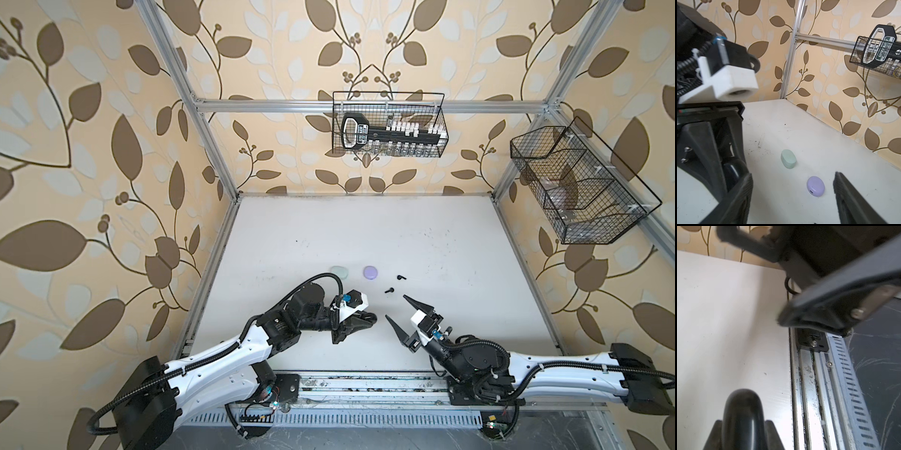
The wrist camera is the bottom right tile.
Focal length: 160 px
The difference in camera distance, pixel (731, 264) minus pixel (807, 373), is 20.4 cm.
Straight-line distance, pixel (706, 429) to pixel (731, 435): 19.3 cm.
Relative to the camera, pixel (706, 351) sits at a depth of 28.8 cm.
Straight-line distance, pixel (749, 286) to pixel (731, 264): 13.9 cm.
As the crow flies, pixel (706, 351) to pixel (758, 384) is 12.0 cm.
Relative to the camera, pixel (706, 429) sits at a depth of 20.8 cm.
